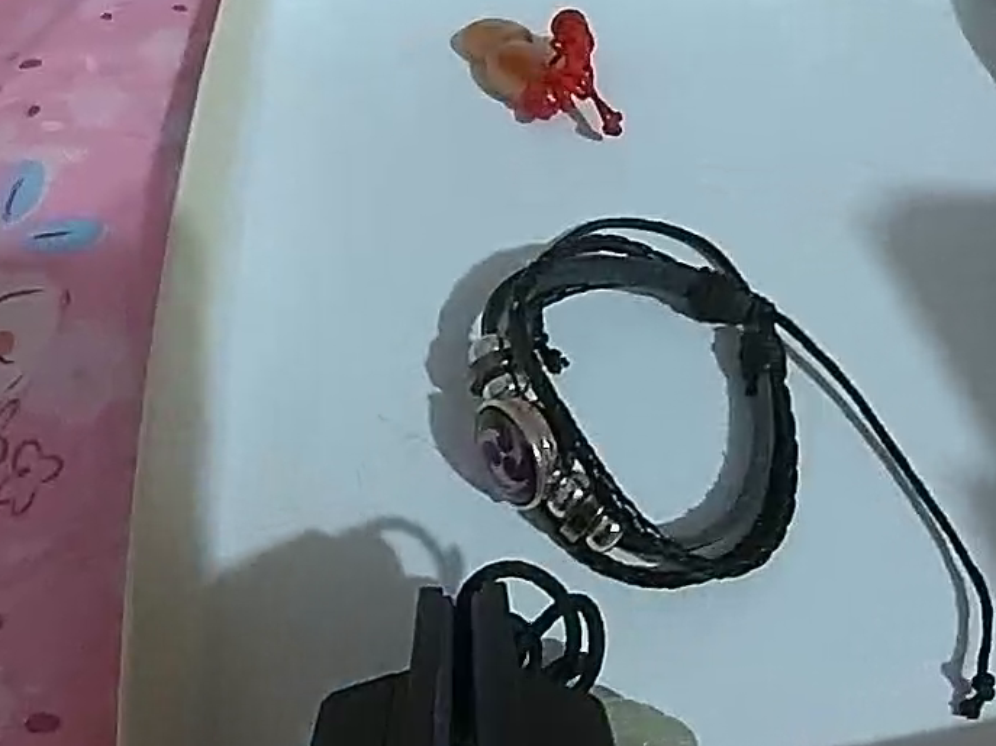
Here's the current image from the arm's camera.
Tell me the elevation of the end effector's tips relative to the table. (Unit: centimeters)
2.3cm

